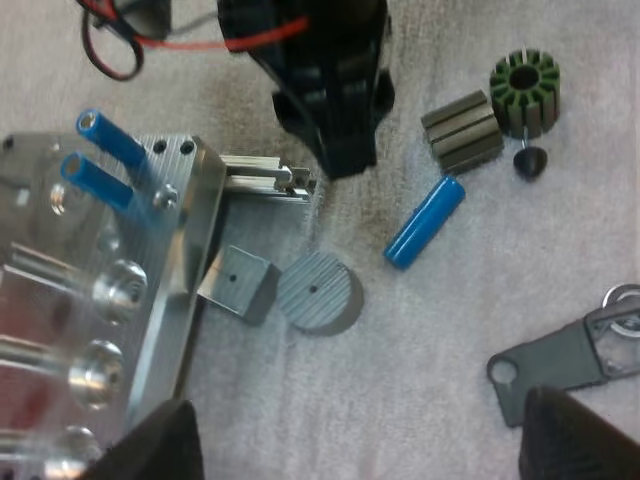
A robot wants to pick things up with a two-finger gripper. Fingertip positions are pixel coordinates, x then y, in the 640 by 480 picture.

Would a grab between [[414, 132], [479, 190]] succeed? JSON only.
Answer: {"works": true}

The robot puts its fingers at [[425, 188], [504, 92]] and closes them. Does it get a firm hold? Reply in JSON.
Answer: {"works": false, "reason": "too_narrow"}

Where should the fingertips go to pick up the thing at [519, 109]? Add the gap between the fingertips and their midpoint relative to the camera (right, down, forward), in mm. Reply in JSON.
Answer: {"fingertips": [[430, 103], [514, 175]], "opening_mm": 79, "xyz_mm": [89, -73, 396]}

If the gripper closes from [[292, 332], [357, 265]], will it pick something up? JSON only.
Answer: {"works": true}

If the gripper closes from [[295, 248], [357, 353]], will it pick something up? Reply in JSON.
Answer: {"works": true}

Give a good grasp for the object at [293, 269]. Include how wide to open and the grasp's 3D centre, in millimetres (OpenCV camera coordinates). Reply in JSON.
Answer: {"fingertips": [[293, 343], [356, 254]], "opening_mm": 72, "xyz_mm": [-5, 31, 397]}

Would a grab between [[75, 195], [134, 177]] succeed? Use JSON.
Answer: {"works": true}

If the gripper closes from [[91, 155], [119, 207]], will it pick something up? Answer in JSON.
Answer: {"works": false, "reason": "blocked"}

